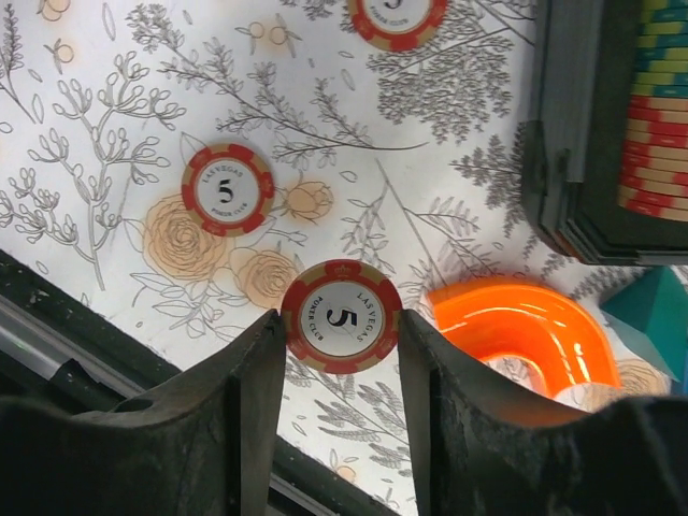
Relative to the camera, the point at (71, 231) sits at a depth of 8.1 inches.
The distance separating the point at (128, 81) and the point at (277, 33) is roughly 2.6 inches.
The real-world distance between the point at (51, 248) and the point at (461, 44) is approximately 7.8 inches.
